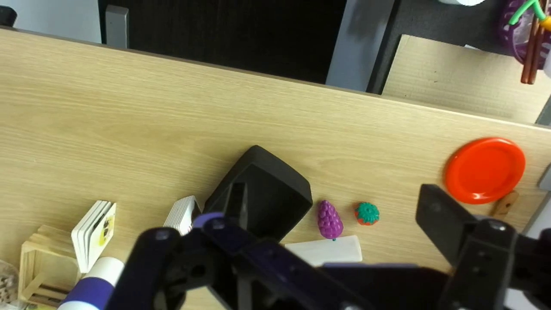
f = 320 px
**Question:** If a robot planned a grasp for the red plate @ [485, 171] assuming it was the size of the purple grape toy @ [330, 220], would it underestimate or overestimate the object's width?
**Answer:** underestimate

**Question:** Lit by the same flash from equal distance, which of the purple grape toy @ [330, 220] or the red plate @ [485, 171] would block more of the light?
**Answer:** the red plate

